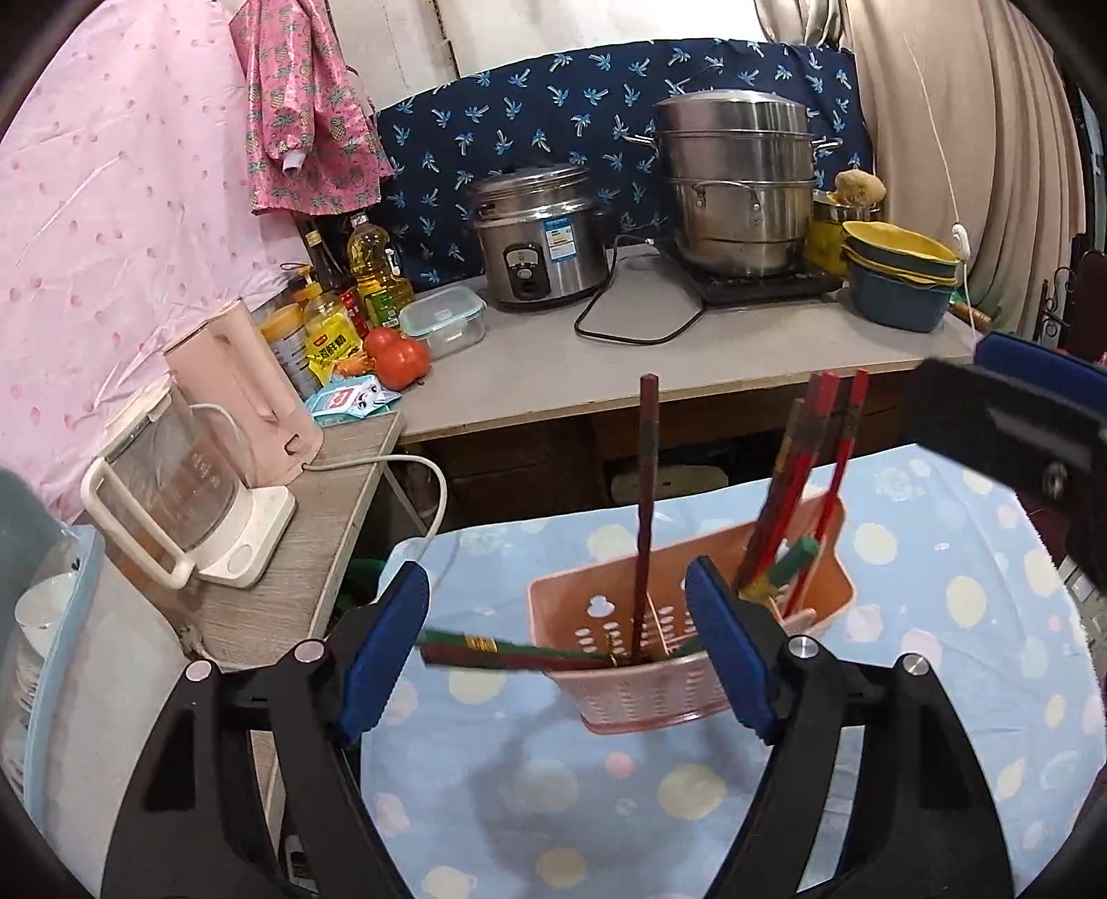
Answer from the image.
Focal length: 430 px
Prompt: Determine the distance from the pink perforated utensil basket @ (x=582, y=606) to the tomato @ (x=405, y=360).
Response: It comes to 20.4 in.

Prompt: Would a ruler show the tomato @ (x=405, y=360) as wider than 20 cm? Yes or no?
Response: No

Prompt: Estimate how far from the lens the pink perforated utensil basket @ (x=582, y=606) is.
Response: The pink perforated utensil basket @ (x=582, y=606) sits about 9.3 in away.

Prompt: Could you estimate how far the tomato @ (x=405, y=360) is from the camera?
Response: Looks like 24.7 in.

